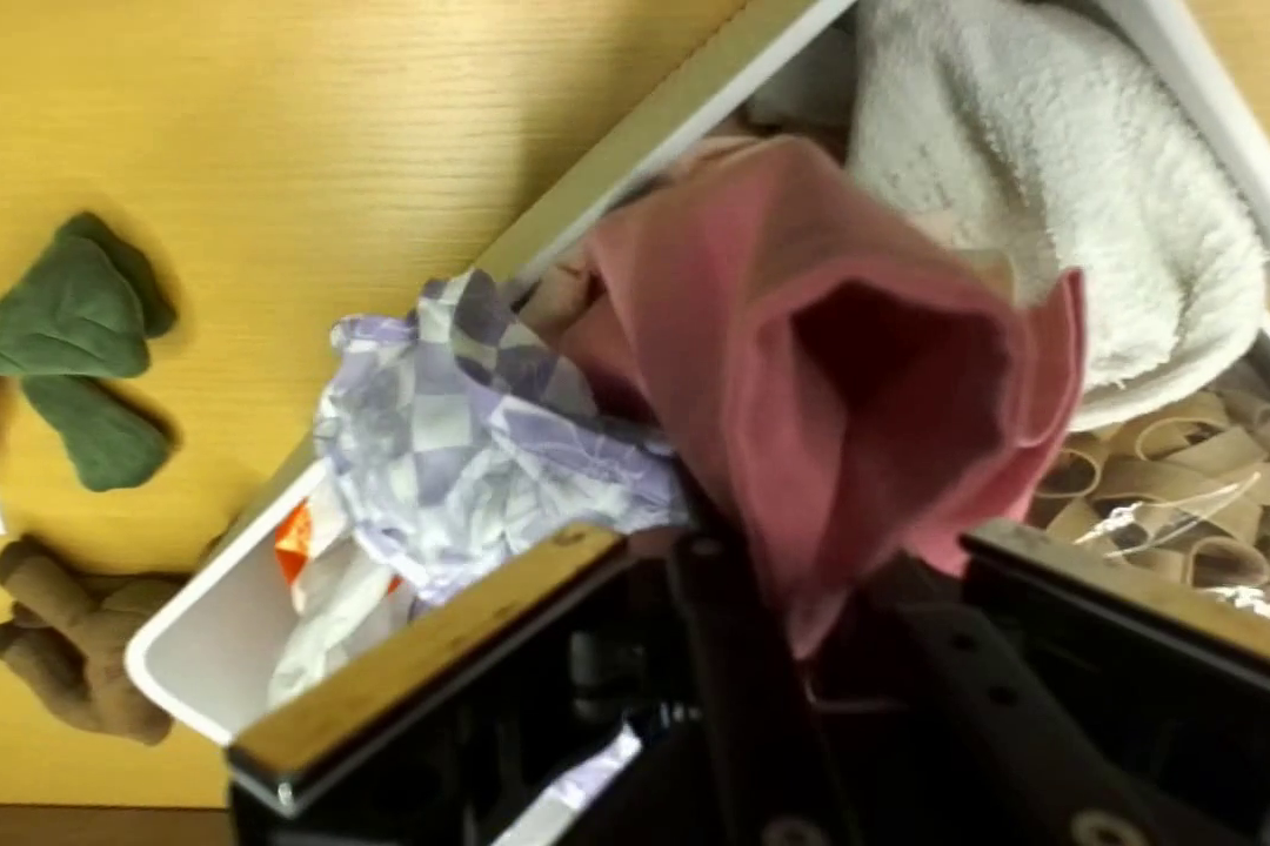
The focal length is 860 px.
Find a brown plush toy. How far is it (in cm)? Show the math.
Position in the image: (80, 615)
Endpoints: (61, 719), (102, 577)
Size in pixels = √((102 − 61)² + (719 − 577)²) = 148 px
True size ≈ 8.5 cm
Depth = focal length × true size / size in pixels = 860 × 8.5 / 148 = 49.4 cm
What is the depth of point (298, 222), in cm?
39.5
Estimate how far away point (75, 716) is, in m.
0.508
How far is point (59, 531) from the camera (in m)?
0.514
